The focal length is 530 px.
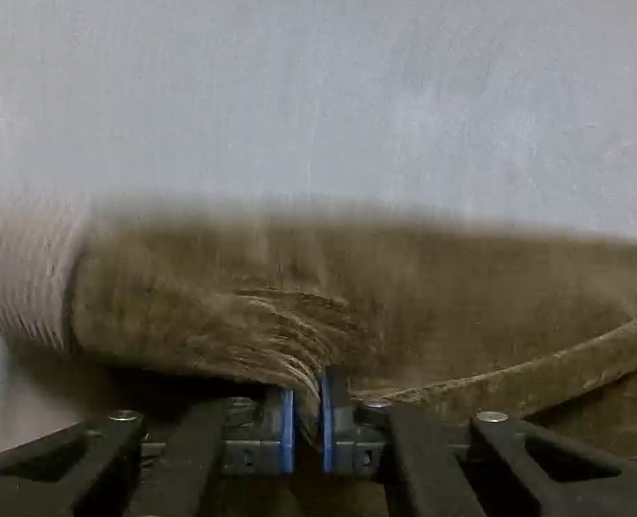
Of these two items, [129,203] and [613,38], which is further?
[613,38]

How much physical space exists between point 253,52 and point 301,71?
48 millimetres

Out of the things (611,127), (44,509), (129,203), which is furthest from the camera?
(611,127)

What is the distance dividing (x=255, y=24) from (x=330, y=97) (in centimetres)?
12.9

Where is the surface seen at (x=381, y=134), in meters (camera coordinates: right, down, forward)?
(0.046, -0.091, 0.380)

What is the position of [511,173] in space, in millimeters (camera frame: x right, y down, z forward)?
(146, -64, 378)

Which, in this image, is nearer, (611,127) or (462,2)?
(611,127)

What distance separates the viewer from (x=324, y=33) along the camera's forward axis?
46.4 cm

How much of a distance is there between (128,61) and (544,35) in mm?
471

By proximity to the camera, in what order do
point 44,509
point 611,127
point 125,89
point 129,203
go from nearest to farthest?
point 44,509, point 129,203, point 125,89, point 611,127

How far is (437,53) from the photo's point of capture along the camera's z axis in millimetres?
472

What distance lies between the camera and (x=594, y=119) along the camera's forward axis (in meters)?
0.454

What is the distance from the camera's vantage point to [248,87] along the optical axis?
392 millimetres

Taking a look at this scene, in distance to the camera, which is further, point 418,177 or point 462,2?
point 462,2

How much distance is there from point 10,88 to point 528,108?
446mm

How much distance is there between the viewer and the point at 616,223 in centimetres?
36.3

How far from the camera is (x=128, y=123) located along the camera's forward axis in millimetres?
347

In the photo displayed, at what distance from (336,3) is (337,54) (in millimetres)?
111

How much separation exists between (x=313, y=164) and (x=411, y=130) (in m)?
0.092

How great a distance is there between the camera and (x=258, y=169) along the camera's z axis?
339 millimetres

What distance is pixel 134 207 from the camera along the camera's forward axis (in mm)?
302

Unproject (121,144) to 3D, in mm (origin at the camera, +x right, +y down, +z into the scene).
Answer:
(-134, -77, 334)

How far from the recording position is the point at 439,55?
471 millimetres
